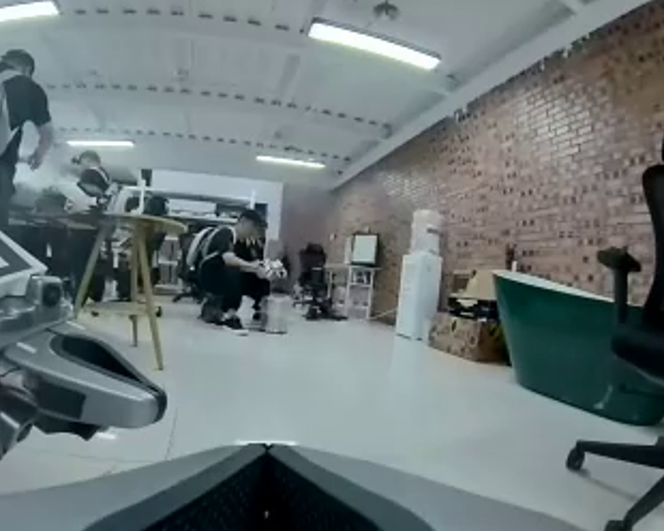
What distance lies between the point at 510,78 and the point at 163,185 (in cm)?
543.8

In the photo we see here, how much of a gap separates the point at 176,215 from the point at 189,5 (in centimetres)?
344.2

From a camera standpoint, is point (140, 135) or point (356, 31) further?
point (140, 135)

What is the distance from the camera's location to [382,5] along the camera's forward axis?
85.08 inches

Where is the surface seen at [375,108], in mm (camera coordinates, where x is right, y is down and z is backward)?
(645, -2161, -4327)

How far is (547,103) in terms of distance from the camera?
234.0 cm

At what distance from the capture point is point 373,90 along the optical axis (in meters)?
3.92

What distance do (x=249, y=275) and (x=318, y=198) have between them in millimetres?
3583

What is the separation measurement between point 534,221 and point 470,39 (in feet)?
6.11

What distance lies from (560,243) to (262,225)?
97.61 inches

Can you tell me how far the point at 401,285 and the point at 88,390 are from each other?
336.6cm

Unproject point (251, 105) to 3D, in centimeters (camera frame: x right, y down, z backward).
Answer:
(-106.5, -227.7, -426.6)

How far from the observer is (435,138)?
373.9cm

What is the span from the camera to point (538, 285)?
165.5 cm

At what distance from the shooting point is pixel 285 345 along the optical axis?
7.498ft

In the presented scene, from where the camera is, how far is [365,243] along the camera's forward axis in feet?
15.13

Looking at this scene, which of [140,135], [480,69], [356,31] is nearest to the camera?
[356,31]

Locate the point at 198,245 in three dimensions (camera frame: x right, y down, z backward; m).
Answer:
(-1.289, -0.214, -2.958)

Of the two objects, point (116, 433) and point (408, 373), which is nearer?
point (116, 433)

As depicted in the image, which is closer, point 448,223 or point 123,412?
point 123,412

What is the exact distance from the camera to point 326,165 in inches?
233.45

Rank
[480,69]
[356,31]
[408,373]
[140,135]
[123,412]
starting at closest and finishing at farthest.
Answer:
[123,412]
[408,373]
[356,31]
[480,69]
[140,135]

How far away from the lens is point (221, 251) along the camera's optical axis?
109.41 inches
